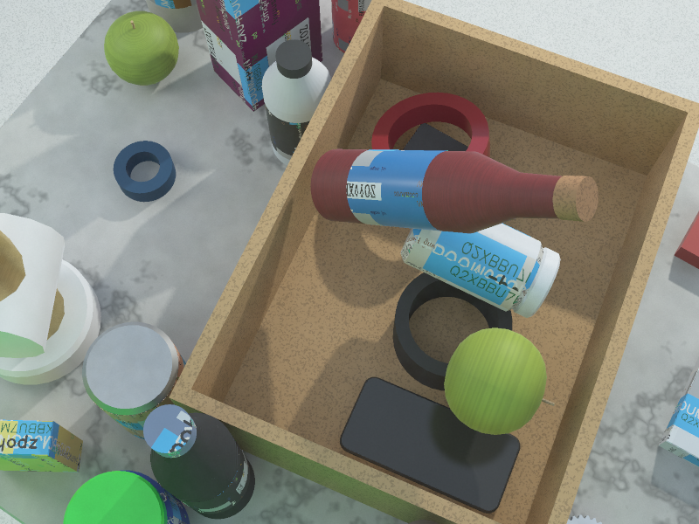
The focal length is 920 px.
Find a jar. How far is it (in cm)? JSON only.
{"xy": [487, 265], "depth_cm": 72.8}
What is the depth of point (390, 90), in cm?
91.6
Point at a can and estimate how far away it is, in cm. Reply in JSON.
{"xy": [131, 373], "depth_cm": 70.2}
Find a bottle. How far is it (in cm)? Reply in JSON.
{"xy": [441, 190], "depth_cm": 65.4}
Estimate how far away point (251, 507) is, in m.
0.77
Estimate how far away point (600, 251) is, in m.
0.85
